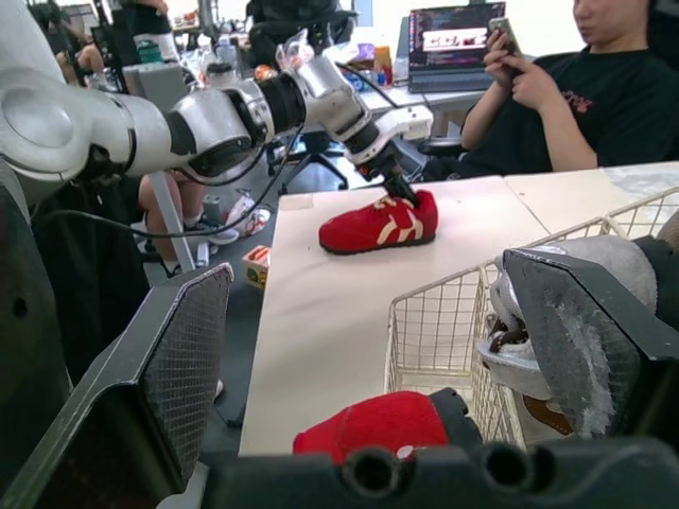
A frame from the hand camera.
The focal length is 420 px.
Q: The laptop located at (455, 41) — depth? No need to be exact. Spell it out.
A: One hundred thirty-five centimetres
Q: Not the pixel distance, the real one: how far is the laptop located at (455, 41) from the point at (585, 400)? No need to be exact. Spell it out.
A: One hundred fifty centimetres
Q: Along the viewing direction, how far away is the seated person located at (625, 95)? No need to be exact. Spell it out.
A: Eighty-eight centimetres
